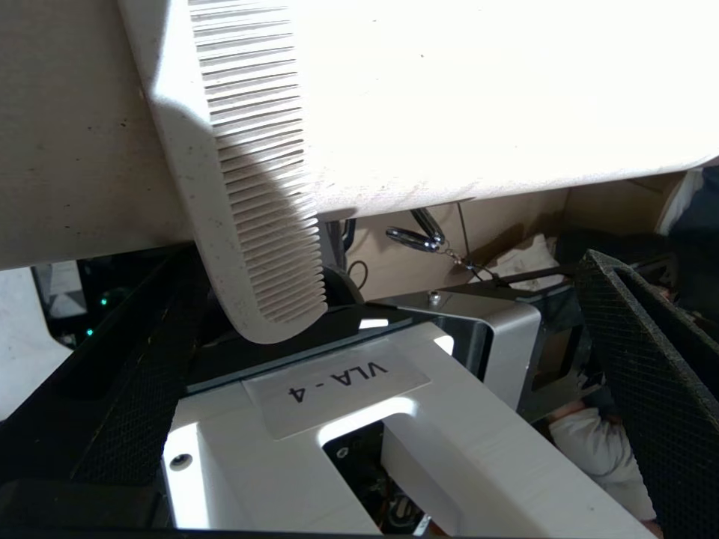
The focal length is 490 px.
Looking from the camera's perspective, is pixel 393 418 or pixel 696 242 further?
pixel 696 242

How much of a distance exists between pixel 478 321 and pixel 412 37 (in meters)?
0.274

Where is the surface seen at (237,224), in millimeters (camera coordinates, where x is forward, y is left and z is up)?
(95, 24, 9)

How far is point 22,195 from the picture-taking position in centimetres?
7.8

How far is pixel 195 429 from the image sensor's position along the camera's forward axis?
248mm

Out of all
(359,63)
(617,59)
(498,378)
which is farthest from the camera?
(498,378)

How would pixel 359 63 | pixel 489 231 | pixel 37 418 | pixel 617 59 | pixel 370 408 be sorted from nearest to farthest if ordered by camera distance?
1. pixel 37 418
2. pixel 359 63
3. pixel 617 59
4. pixel 370 408
5. pixel 489 231

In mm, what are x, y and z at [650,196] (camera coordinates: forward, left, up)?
(1231, -738, 185)

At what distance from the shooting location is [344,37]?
9.2 centimetres

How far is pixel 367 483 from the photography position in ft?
1.216

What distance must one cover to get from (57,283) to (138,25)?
640 mm

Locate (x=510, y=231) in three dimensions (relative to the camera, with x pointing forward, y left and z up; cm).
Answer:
(140.1, -43.4, 10.8)

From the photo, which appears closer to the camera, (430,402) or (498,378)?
(430,402)

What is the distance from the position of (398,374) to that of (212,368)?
10.7 cm

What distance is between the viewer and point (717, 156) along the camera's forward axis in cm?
21.7

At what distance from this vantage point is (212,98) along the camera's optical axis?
0.082 meters

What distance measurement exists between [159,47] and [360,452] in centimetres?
33.1

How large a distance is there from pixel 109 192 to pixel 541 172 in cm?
12.4

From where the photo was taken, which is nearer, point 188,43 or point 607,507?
point 188,43

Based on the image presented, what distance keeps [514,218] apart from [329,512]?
1.284m

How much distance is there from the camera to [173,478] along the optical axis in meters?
0.251

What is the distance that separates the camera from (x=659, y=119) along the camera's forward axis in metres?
0.168

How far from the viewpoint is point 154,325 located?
9.1cm
